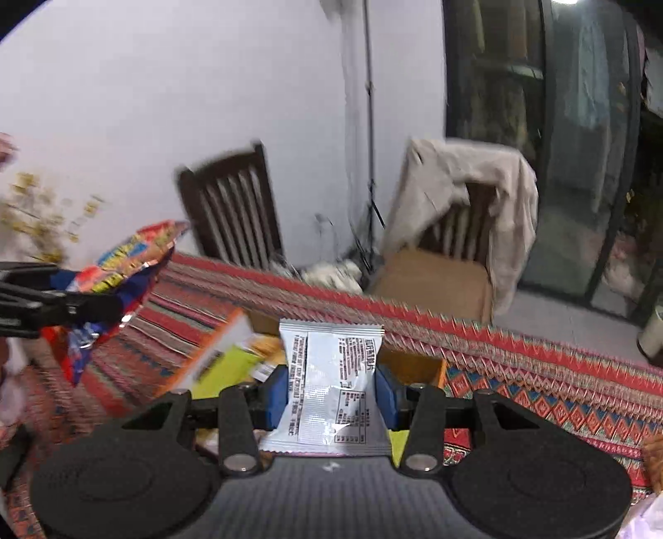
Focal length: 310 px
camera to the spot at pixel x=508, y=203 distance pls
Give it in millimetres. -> 879
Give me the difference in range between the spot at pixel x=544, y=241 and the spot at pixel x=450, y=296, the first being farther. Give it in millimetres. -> 756
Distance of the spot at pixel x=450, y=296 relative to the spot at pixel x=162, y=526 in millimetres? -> 1002
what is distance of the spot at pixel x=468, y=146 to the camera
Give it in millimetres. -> 893
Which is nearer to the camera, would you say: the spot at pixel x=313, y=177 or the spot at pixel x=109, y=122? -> spot at pixel x=109, y=122
